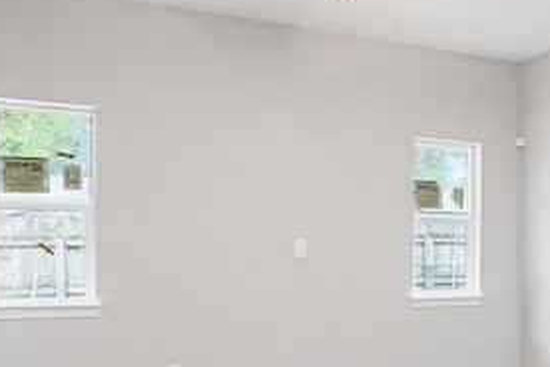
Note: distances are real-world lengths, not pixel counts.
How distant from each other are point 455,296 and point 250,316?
1574 millimetres

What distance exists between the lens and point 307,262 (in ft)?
13.3

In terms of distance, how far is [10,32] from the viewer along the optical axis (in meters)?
3.75

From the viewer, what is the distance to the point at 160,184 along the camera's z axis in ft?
12.6

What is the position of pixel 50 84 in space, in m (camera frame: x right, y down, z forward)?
(-1.25, -0.53, 3.77)

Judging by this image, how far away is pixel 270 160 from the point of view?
4063mm

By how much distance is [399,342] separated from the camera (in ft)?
13.6

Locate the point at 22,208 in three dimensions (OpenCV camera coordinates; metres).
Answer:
(-1.42, 0.17, 3.72)

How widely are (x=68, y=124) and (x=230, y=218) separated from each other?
1.08 m

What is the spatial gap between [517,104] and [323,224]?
6.17 ft

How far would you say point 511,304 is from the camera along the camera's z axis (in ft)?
14.6

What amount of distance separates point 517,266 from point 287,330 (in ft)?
6.32

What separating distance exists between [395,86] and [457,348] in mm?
1975

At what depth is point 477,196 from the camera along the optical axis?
14.8ft

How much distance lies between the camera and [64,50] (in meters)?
3.81

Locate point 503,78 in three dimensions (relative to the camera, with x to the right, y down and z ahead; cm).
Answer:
(178, -80, 464)

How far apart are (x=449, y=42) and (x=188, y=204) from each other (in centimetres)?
216

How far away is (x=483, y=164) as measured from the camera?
14.8 ft

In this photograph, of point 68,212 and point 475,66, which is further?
point 475,66

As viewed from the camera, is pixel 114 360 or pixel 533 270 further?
pixel 533 270
